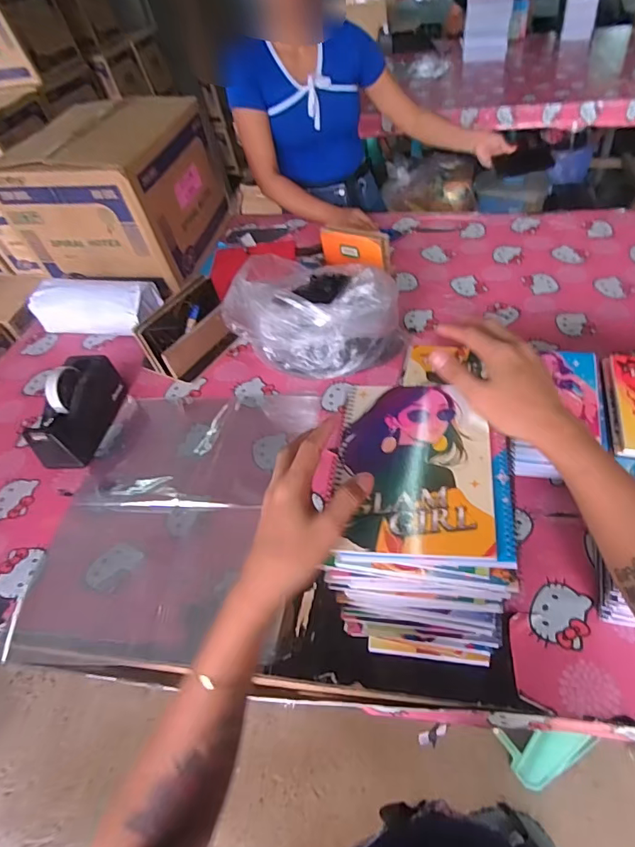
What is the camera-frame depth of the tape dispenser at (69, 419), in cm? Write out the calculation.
Edge pixels: (103, 355), (45, 467)
Real size across the line of sight ≈ 22.5 cm
Size in pixels = sqrt((103 - 45)^2 + (467 - 355)^2) = 126 px
Focal length ≈ 470 px
Distance from the camera = focal length * real size / size in pixels = 470 * 22.5 / 126 = 83.9 cm
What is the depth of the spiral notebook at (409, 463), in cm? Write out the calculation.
Edge pixels: (420, 386), (420, 558)
Real size across the line of sight ≈ 16.6 cm
Size in pixels = 558 - 386 = 172 px
Distance from the camera = focal length * real size / size in pixels = 470 * 16.6 / 172 = 45.4 cm
